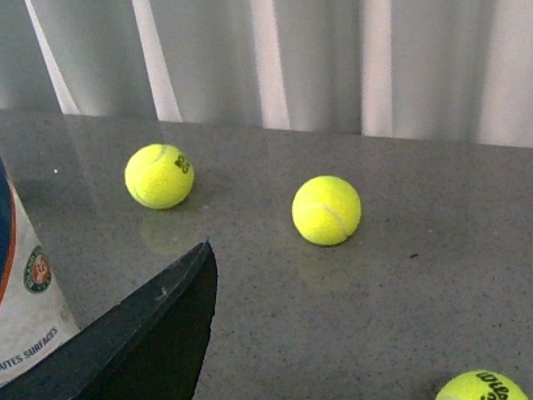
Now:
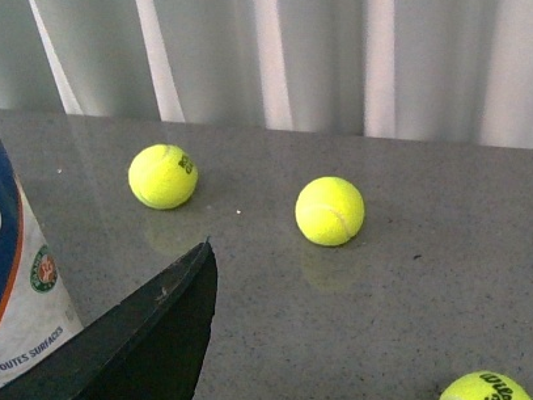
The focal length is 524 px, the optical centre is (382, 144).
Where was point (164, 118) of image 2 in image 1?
[161, 118]
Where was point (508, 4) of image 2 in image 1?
[505, 2]
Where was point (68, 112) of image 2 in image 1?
[65, 112]
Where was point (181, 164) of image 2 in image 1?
[177, 164]
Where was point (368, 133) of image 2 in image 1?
[366, 131]
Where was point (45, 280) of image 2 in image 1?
[38, 280]
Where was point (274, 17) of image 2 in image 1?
[270, 16]
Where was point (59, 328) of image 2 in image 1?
[54, 329]
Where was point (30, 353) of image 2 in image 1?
[24, 354]
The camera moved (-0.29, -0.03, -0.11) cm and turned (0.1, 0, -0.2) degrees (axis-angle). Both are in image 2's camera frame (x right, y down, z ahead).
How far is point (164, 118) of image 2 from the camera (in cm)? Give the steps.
Match in image 1: (161, 118)
Lens distortion: small
Without the rotation = (161, 118) rotated by (-0.1, 0, 0.2) degrees = (161, 118)
Disparity in x = 161 − 164 = -3 px, too small to triangulate
Estimated depth ≈ 73.4 cm
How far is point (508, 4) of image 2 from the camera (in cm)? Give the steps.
Match in image 1: (505, 2)
Lens distortion: small
Without the rotation = (505, 2) rotated by (-0.1, 0, 0.2) degrees = (505, 3)
Disparity in x = 505 − 508 = -3 px, too small to triangulate
Estimated depth ≈ 61.3 cm
